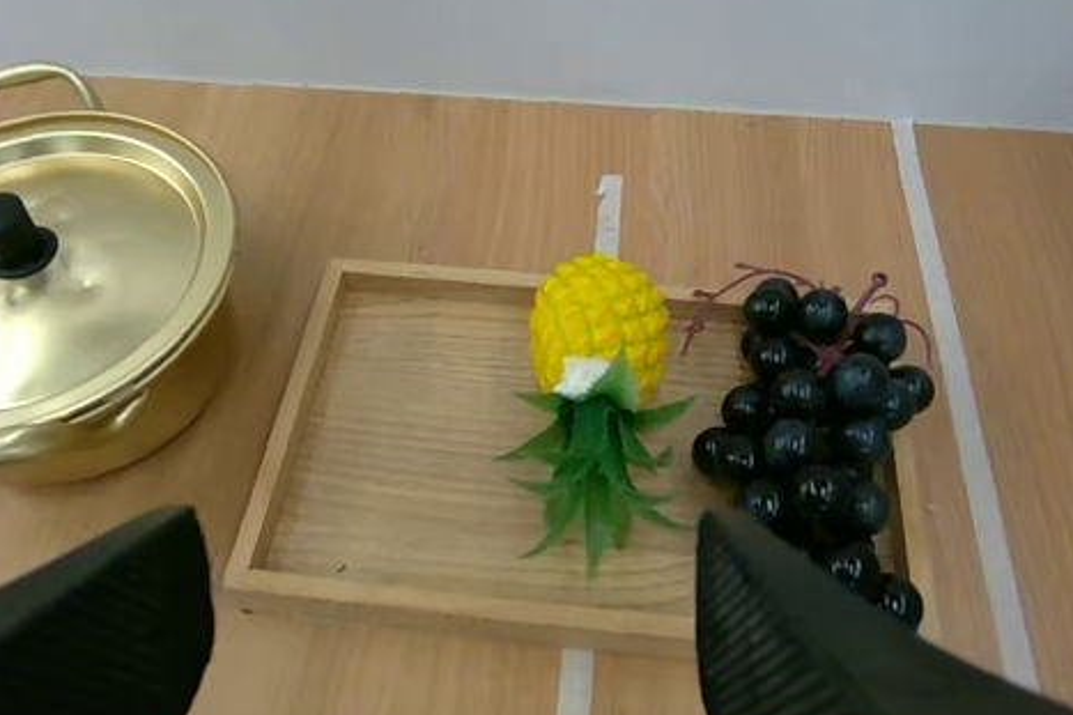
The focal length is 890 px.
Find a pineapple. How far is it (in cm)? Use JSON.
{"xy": [600, 334], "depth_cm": 34.4}
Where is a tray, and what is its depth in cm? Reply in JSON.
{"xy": [410, 437], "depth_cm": 38.2}
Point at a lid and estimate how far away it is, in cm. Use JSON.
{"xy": [19, 277], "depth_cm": 34.6}
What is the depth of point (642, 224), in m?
0.47
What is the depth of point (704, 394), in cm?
39.4
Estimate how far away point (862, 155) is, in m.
0.50
